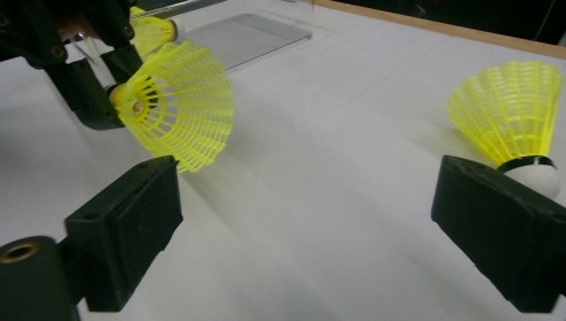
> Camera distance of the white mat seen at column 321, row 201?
7.2 inches
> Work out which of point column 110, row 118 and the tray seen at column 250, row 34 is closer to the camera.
point column 110, row 118
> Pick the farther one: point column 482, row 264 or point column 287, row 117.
point column 287, row 117
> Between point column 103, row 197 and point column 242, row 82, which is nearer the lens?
point column 103, row 197
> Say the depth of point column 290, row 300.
5.5 inches
